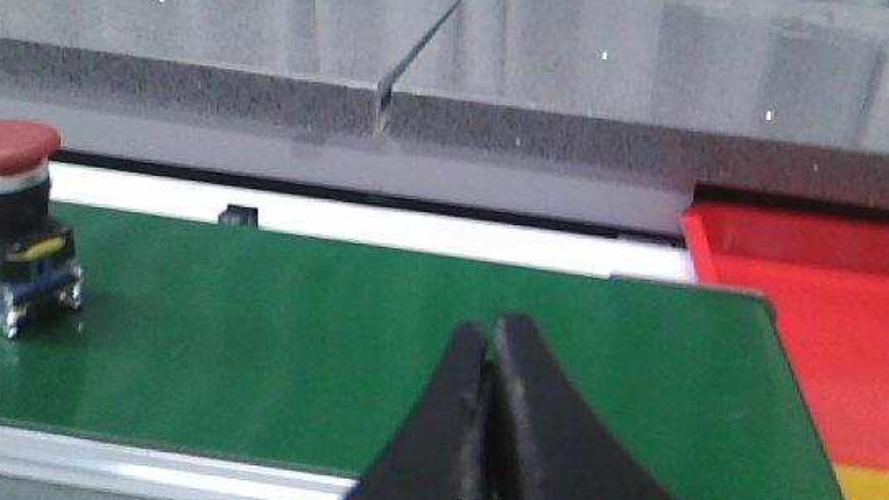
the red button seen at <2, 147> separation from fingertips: 0.240 m
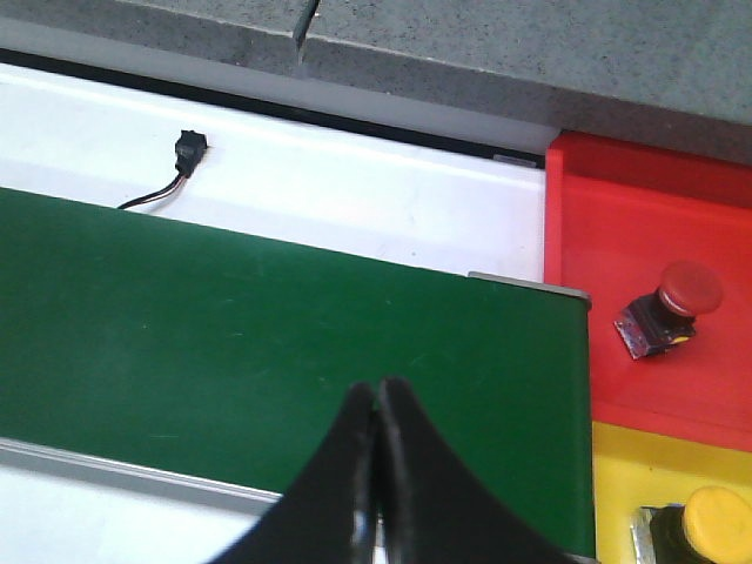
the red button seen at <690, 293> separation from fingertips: 0.316 m
